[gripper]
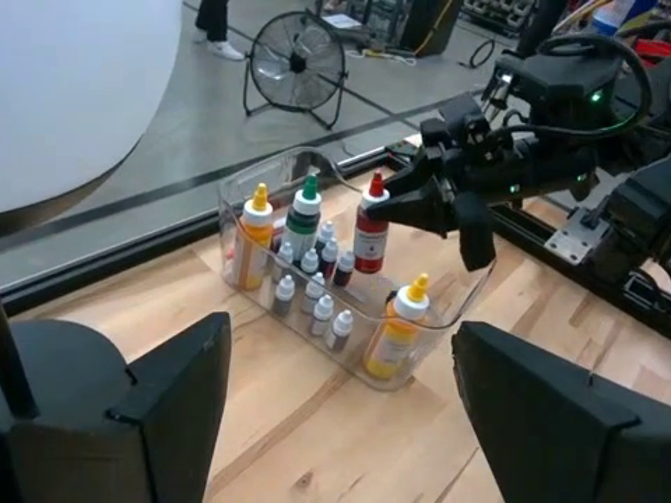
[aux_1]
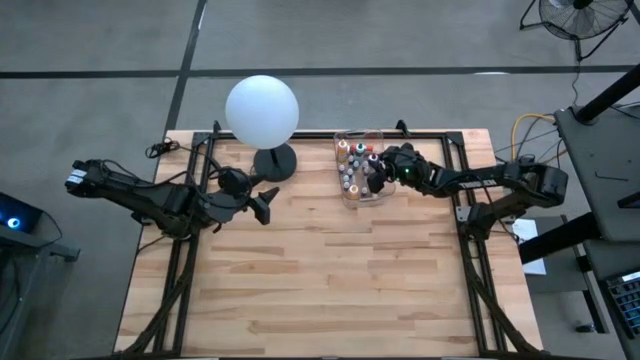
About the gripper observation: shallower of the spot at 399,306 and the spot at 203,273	The spot at 399,306.
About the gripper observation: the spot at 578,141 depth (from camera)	15.6in.
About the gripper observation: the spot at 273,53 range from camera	106.6in.
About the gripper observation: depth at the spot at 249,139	102.0in.
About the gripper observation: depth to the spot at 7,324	10.3in.
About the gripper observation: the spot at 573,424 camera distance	2.7in.
